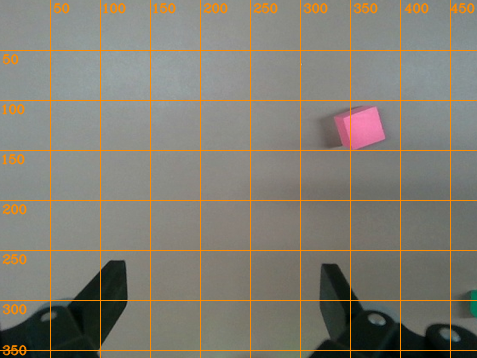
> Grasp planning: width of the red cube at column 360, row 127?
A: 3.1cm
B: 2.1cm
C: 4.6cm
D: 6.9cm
D
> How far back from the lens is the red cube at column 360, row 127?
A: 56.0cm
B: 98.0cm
A
